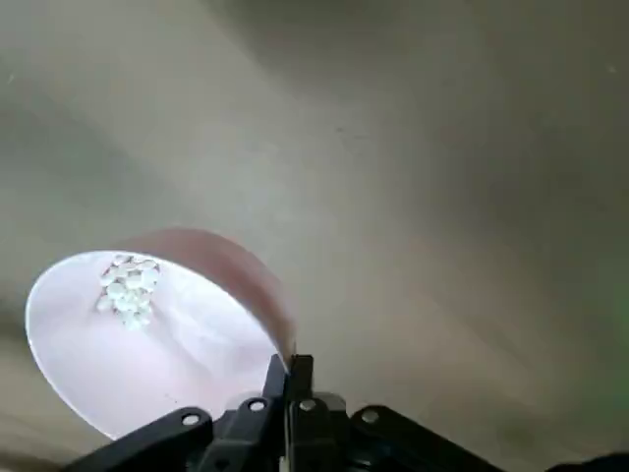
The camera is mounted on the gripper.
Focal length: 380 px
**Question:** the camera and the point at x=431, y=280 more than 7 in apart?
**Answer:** Yes.

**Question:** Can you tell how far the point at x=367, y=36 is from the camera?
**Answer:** 25.0 cm.

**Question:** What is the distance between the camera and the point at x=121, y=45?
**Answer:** 25.9 cm.

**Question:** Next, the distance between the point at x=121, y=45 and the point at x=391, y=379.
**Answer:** 49.1 cm.

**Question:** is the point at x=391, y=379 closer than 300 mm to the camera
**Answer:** No.

